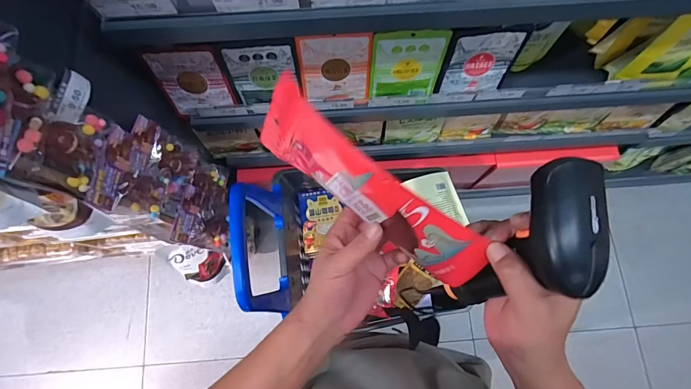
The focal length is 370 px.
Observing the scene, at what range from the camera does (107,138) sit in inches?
20.93

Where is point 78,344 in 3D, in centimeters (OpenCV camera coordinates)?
(-97.8, 55.1, 136.0)

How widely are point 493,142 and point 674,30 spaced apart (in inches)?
16.92

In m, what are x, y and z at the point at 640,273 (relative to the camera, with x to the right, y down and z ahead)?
(1.244, 0.333, 1.563)

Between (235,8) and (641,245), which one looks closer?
(235,8)

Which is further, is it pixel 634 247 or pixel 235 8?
pixel 634 247

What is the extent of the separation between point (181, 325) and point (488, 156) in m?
1.218

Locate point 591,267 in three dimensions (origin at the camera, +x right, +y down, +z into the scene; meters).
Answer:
(0.173, 0.051, 0.261)

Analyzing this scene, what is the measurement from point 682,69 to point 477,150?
0.455 metres

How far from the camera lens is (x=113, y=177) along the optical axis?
0.560m

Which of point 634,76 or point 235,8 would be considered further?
point 634,76

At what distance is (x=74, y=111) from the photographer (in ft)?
1.537

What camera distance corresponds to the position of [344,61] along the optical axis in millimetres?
684

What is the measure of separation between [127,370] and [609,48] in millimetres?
1720

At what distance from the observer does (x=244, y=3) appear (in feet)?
1.588

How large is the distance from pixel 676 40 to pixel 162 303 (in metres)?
1.608

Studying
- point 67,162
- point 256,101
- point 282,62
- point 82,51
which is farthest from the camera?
point 256,101

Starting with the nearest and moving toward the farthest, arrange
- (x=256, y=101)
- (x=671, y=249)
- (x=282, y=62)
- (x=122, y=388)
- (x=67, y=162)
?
(x=67, y=162)
(x=282, y=62)
(x=256, y=101)
(x=122, y=388)
(x=671, y=249)

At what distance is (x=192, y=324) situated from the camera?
1373mm

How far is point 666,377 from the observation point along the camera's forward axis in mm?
1525

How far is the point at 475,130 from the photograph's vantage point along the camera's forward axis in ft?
3.223

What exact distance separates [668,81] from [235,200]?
0.913 meters

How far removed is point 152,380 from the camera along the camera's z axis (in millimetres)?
1332
